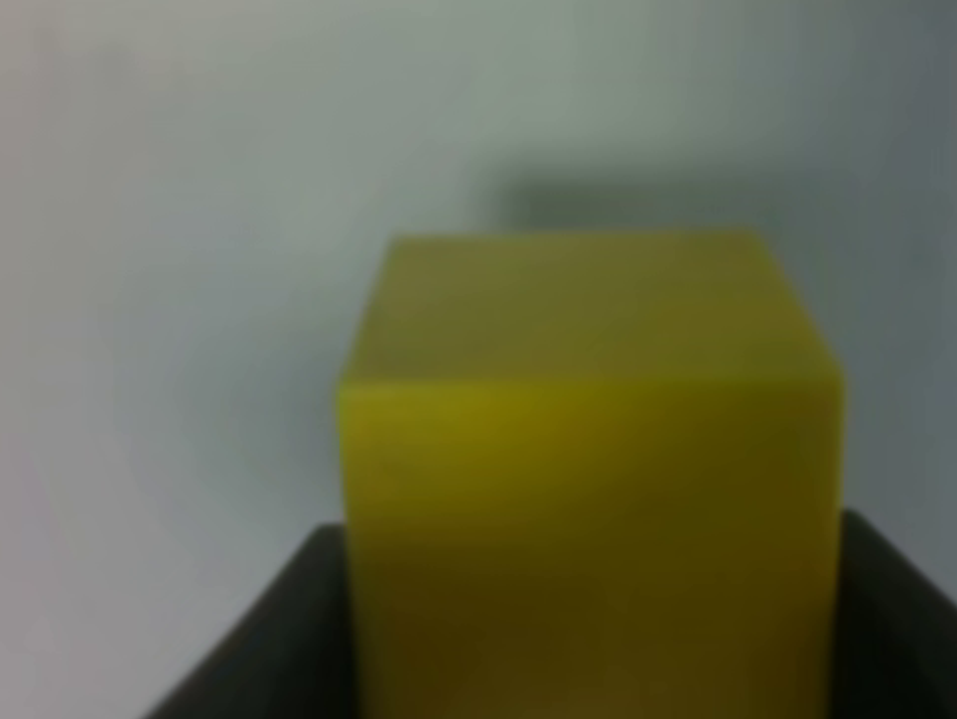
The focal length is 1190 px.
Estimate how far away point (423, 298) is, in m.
0.113
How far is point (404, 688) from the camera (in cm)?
10.3
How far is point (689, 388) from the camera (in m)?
0.096
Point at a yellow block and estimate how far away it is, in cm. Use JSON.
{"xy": [590, 422], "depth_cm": 9.7}
